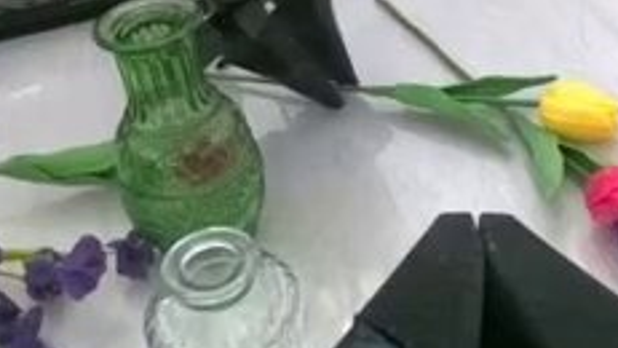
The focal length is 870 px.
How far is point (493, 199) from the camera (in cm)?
46.7
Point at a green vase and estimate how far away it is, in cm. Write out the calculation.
Pixel: (191, 167)
Edges: (119, 127), (238, 109)
Size in the image = √((238 − 119)² + (127 − 109)²) = 120 px
Actual size ≈ 5.7 cm
Distance from the camera = focal length × actual size / size in the image = 870 × 5.7 / 120 = 41.3 cm
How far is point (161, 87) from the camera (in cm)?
39.9
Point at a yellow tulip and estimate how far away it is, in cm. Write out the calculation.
Pixel: (576, 108)
Edges: (543, 95), (617, 132)
Size in the image = √((617 − 543)² + (132 − 95)²) = 83 px
Actual size ≈ 4.6 cm
Distance from the camera = focal length × actual size / size in the image = 870 × 4.6 / 83 = 48.2 cm
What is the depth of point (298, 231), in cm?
45.9
